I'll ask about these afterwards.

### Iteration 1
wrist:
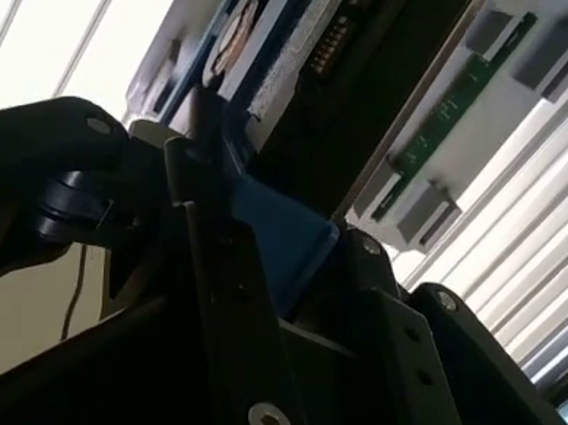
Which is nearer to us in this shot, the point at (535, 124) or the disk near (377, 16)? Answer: disk near (377, 16)
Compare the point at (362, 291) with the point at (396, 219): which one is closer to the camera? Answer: point at (362, 291)

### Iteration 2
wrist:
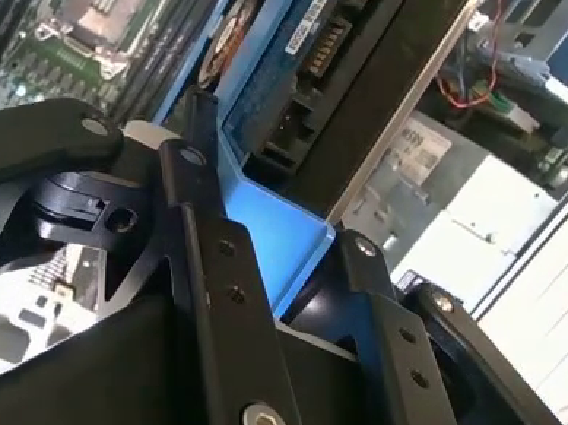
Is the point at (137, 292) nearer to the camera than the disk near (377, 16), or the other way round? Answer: point at (137, 292)
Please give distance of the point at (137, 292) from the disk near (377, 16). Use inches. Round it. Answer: 3
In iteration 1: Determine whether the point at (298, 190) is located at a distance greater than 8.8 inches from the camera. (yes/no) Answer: no
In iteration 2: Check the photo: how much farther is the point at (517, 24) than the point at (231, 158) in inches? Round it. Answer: 10
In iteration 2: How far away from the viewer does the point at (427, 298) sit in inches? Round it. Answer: 5
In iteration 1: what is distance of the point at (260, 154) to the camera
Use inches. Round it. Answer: 5
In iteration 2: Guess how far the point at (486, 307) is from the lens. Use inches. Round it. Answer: 16
